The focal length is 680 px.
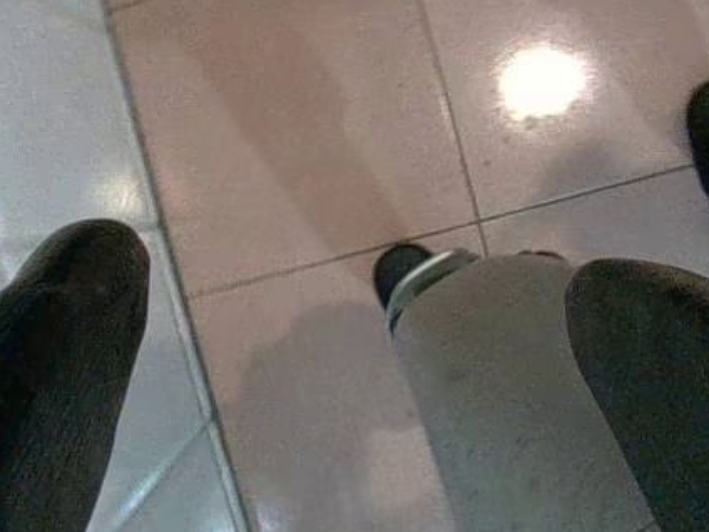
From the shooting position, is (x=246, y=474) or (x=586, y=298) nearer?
(x=586, y=298)

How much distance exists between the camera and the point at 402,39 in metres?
0.598

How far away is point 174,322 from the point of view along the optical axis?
630 mm

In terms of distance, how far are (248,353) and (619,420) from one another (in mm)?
575

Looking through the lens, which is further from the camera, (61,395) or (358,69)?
(358,69)

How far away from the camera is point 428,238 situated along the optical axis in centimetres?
63.2

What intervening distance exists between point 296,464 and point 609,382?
60.0 centimetres

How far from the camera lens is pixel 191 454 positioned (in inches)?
23.34

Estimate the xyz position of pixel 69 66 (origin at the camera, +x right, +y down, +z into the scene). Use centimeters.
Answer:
(-21.7, -15.2, 50.0)

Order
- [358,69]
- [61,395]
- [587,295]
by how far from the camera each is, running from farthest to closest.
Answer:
[358,69] → [587,295] → [61,395]

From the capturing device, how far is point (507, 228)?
0.626 m

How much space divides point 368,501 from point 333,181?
30.6cm

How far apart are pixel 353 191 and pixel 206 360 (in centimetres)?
21.6

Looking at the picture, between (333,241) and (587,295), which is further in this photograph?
(333,241)

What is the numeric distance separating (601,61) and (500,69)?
0.280ft

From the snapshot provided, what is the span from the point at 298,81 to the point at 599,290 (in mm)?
542

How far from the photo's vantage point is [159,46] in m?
0.609

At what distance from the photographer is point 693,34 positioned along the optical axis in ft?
1.900

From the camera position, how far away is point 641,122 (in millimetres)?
592

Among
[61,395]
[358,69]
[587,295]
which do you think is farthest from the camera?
[358,69]

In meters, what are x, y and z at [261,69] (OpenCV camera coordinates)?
(-0.085, -0.178, 0.607)

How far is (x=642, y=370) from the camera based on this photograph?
3.47 inches

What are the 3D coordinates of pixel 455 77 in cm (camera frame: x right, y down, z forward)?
(8.9, -16.7, 59.9)
